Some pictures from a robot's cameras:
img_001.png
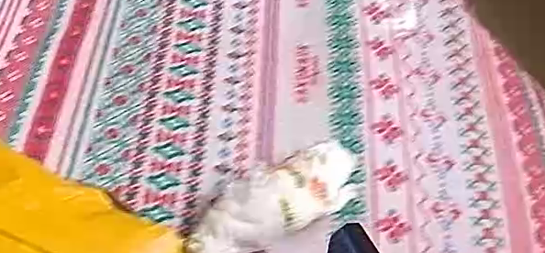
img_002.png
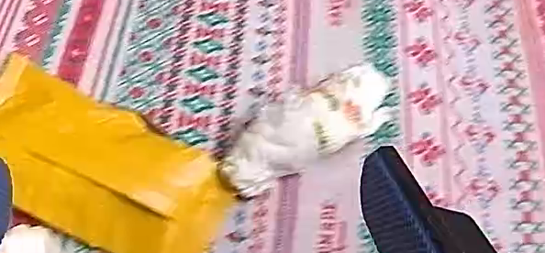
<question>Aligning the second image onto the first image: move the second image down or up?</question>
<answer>down</answer>
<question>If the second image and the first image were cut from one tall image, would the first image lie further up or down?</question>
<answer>up</answer>
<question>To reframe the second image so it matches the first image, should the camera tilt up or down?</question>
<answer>up</answer>
